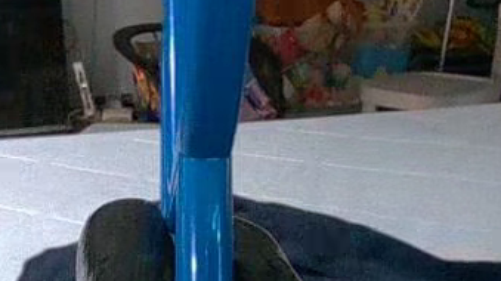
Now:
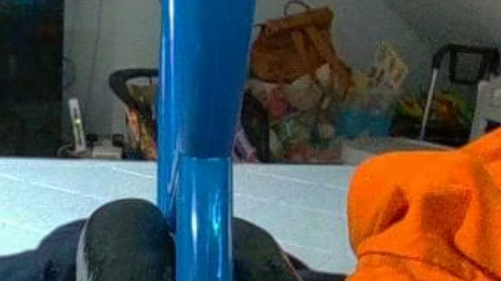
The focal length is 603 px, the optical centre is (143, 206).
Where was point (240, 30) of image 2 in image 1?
on the gripper
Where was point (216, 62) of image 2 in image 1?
on the gripper
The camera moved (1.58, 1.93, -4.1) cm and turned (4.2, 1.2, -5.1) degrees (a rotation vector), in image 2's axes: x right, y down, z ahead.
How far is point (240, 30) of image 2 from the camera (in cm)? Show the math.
In image 1: it moves with the camera, so can't triangulate
Estimated depth ~ 6.6 cm
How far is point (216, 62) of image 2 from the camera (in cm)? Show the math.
In image 1: it moves with the camera, so can't triangulate
Estimated depth ~ 6.7 cm
